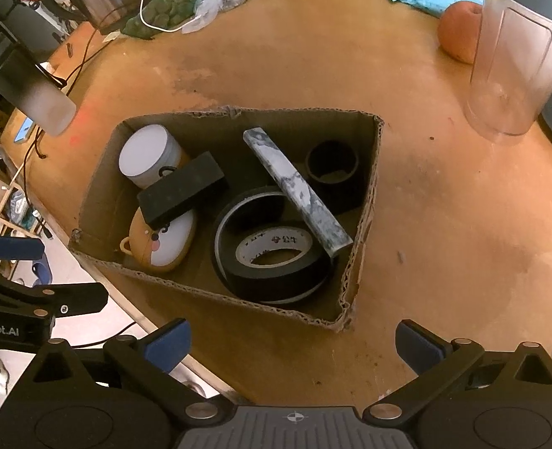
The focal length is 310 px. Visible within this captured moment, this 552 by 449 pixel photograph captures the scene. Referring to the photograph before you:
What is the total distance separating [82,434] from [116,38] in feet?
2.449

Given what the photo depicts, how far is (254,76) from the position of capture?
347mm

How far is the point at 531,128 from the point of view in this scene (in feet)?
0.764

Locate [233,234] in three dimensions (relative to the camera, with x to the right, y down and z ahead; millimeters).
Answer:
(-30, 7, 223)

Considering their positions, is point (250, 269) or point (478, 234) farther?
point (478, 234)

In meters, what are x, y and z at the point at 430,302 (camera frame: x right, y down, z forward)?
(0.114, 0.057, 0.208)

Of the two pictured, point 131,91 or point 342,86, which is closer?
point 342,86

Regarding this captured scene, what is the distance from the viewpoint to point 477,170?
23.5 cm

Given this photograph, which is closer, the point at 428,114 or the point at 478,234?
the point at 478,234

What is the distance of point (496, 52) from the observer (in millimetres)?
166

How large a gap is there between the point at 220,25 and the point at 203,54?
0.260 feet

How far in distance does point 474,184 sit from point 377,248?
4.21 inches

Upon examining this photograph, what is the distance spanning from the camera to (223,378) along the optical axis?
22.6cm

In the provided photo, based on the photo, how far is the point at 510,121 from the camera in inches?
8.12

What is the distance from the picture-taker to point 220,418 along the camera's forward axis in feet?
0.174

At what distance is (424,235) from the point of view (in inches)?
8.97

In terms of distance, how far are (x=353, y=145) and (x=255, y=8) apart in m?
0.367
